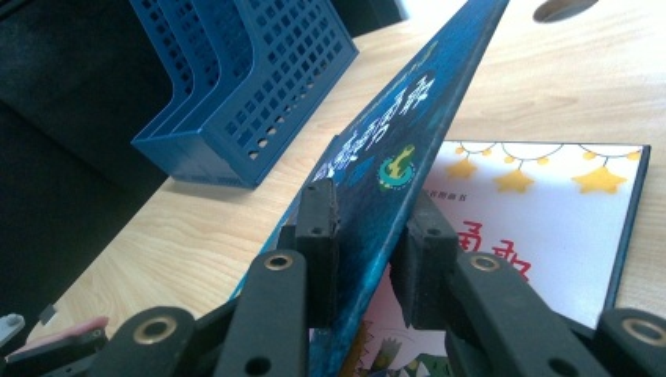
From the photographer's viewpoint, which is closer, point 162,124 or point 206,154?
point 206,154

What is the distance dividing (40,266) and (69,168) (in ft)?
0.99

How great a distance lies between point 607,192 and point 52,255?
1324 mm

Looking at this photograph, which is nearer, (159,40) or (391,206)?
(391,206)

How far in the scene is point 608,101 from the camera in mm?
204

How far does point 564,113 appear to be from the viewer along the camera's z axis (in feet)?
0.71

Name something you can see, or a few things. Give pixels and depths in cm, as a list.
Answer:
- file rack (250, 87): 37.2 cm

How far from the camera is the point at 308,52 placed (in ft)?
1.39

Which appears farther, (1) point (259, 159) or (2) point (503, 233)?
(1) point (259, 159)

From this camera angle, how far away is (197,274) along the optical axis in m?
0.33

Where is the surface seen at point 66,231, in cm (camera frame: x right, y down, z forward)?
(-82.5, 13.2, 105.3)

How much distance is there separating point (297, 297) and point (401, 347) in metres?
0.13

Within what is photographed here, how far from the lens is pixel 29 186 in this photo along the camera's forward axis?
98.8 cm

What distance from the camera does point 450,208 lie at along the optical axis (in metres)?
0.22

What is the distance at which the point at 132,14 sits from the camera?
3.731 ft

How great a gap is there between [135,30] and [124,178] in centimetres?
50.3

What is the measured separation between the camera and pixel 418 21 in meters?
0.45

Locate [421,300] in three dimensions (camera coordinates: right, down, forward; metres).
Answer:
(0.021, 0.025, 0.077)
